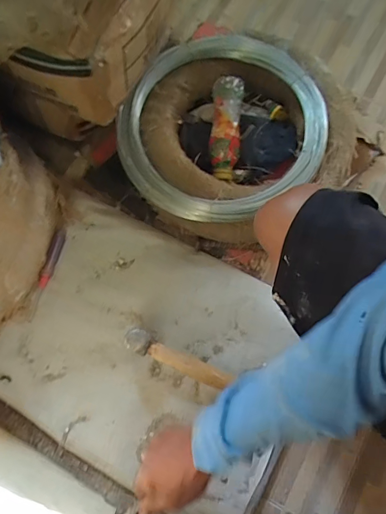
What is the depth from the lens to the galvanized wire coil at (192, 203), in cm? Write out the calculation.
Edge pixels: (116, 128), (328, 128)
Actual span parallel to the image plane ≈ 38.0 cm
Span in the image = 328 - 116 = 212 px
Focal length ≈ 400 px
Depth = focal length · actual span / span in the image = 400 · 38.0 / 212 = 71.7 cm
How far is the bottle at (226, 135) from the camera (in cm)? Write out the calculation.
Edge pixels: (229, 75), (220, 179)
Actual span parallel to the image plane ≈ 20.1 cm
Span in the image = √((229 - 220)² + (179 - 75)²) = 104 px
Depth = focal length · actual span / span in the image = 400 · 20.1 / 104 = 77.3 cm
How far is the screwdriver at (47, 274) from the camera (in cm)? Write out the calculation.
Edge pixels: (63, 228), (29, 321)
Actual span parallel to the image plane ≈ 17.6 cm
Span in the image = √((63 - 29)² + (321 - 228)²) = 99 px
Depth = focal length · actual span / span in the image = 400 · 17.6 / 99 = 71.1 cm
